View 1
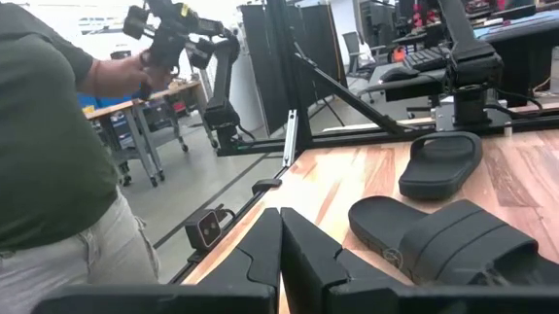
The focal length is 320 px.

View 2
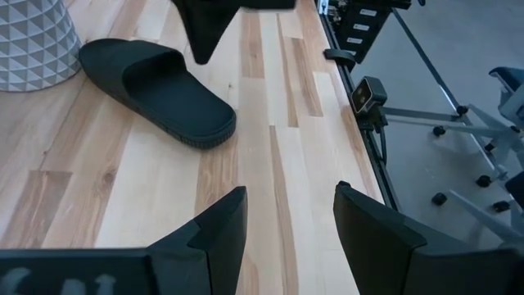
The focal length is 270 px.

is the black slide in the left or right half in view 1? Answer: right
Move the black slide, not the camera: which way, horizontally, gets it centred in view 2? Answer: right
